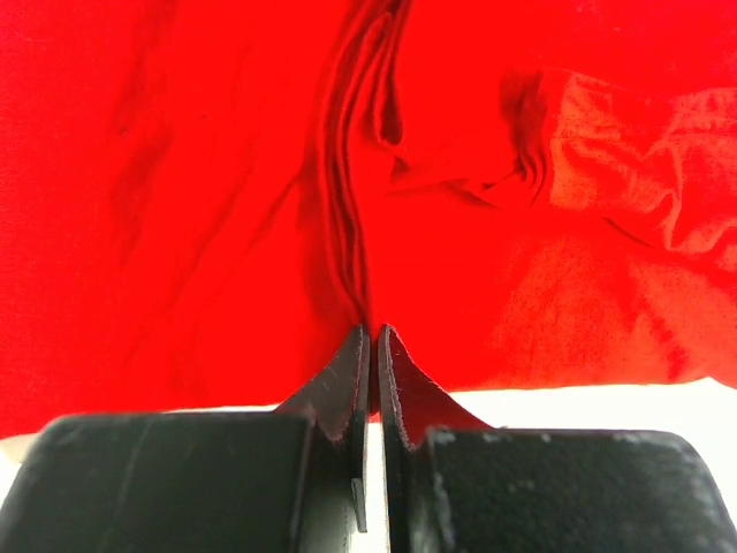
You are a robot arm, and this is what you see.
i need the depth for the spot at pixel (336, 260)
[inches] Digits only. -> 7.0
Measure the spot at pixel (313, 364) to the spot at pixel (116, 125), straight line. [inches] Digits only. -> 4.5
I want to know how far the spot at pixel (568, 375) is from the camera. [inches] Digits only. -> 9.1
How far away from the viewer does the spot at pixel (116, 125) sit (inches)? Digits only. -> 6.2
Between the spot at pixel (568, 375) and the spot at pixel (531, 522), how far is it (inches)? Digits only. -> 8.7
